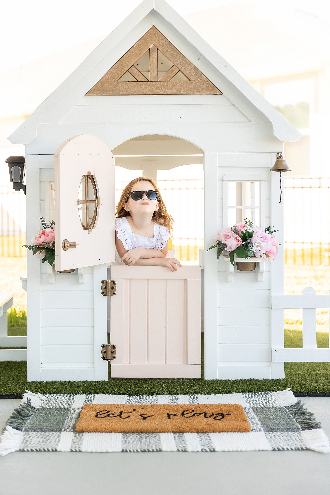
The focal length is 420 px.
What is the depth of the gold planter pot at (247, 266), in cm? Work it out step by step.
Edge pixels: (236, 266), (255, 266)
Real span ≈ 16.7 cm
Span in pixels = 255 - 236 = 19 px
Distance from the camera = focal length × real span / span in pixels = 420 × 16.7 / 19 = 369.2 cm
